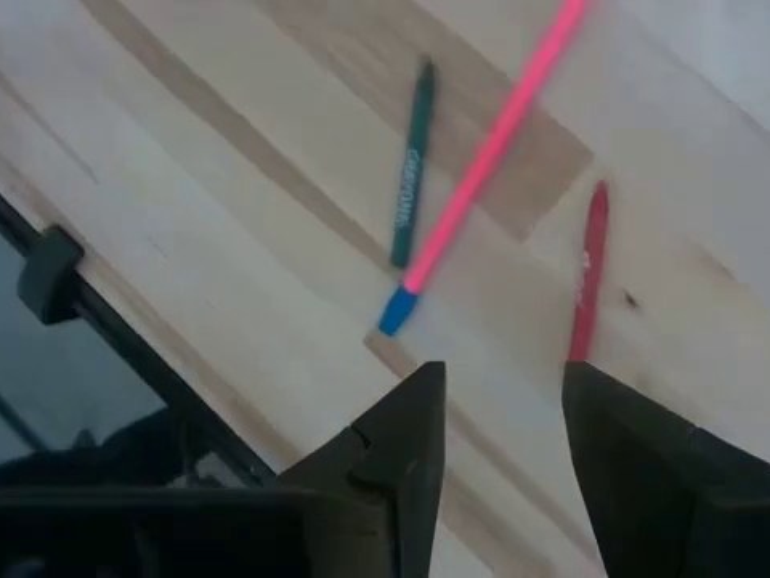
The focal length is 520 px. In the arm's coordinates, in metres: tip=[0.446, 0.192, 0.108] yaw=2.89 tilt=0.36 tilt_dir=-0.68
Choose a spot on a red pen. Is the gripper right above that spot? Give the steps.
Red pen: pixel (589, 273)
Spot straight below the gripper: (571, 281)
Offset right in the picture ≈ 0.007 m
Offset up in the picture ≈ 0.004 m
Picture right, in the arm's axes = (cos(yaw), sin(yaw)) = (cos(2.89), sin(2.89)) = (-0.969, 0.249)
Picture up, in the arm's axes = (-sin(yaw), cos(yaw)) = (-0.249, -0.969)
Move = offset right × picture right + offset up × picture up = 0.007 × (-0.969, 0.249) + 0.004 × (-0.249, -0.969) = (-0.008, -0.002) m
Goal = tip + move = (0.446, 0.192) + (-0.008, -0.002) = (0.438, 0.190) m
Distance to move = √((-0.008)² + (-0.002)²) = 0.008 m
Lined up (within 0.02 m)? 0.008 < 0.02, so yes
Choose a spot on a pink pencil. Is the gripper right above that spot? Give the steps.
Pink pencil: pixel (488, 161)
Spot straight below the gripper: (571, 281)
Offset right in the picture ≈ -0.035 m
Offset up in the picture ≈ 0.049 m
Picture right, in the arm's axes = (cos(yaw), sin(yaw)) = (cos(2.89), sin(2.89)) = (-0.969, 0.249)
Picture up, in the arm's axes = (-sin(yaw), cos(yaw)) = (-0.249, -0.969)
Move = offset right × picture right + offset up × picture up = -0.035 × (-0.969, 0.249) + 0.049 × (-0.249, -0.969) = (0.022, -0.056) m
Goal = tip + move = (0.446, 0.192) + (0.022, -0.056) = (0.468, 0.136) m
Distance to move = √(0.022² + (-0.056)²) = 0.060 m
Lined up (within 0.02 m)? 0.060 ≥ 0.02, so no
